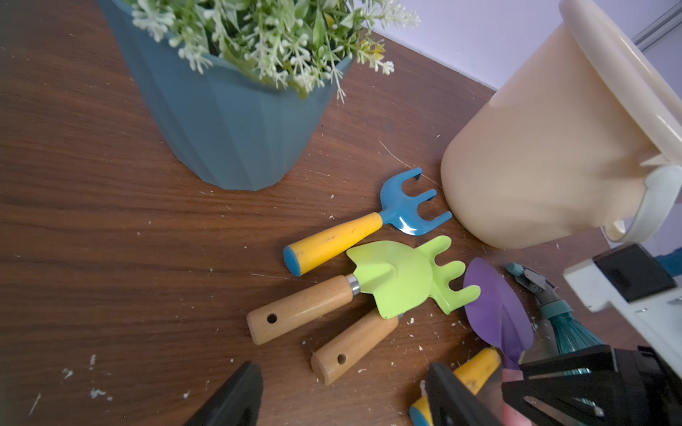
Relative to the cream plastic bucket at column 546, row 154, is the faceted blue-grey pot at column 228, row 121 closer to or farther from the camera?
[a] farther [b] closer
Answer: [b]
Name the horizontal side of the faceted blue-grey pot at column 228, row 121, as seen in the picture, where the gripper is.
[a] right [b] left
Answer: [a]
Taking the cream plastic bucket at column 546, row 154 as the fixed target, in which direction, right or left, must the faceted blue-grey pot at column 228, row 121 travel within the frame?
[a] left [b] right
Answer: [b]
which vertical way in the frame should the gripper move to stay clear of the faceted blue-grey pot at column 228, row 121?
[a] up [b] down
Answer: [b]
